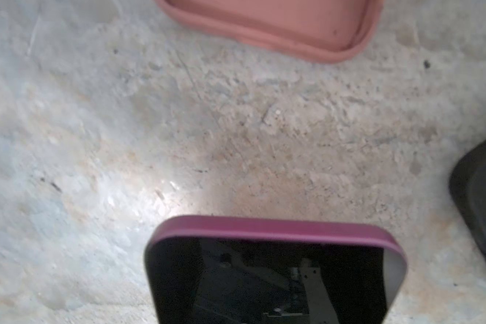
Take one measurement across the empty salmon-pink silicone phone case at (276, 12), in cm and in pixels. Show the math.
Real span: about 7.1 cm
Edge pixels: (165, 12), (380, 12)
Apparent span = 380 - 165 = 215 px
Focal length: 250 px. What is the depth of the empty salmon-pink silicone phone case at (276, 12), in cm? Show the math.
Depth = focal length * real span / apparent span = 250 * 7.1 / 215 = 8.3 cm
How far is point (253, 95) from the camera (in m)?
0.093
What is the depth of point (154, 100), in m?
0.093
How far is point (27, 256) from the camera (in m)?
0.112
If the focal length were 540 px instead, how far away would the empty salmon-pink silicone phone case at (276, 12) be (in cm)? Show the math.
Depth = focal length * real span / apparent span = 540 * 7.1 / 215 = 17.8 cm
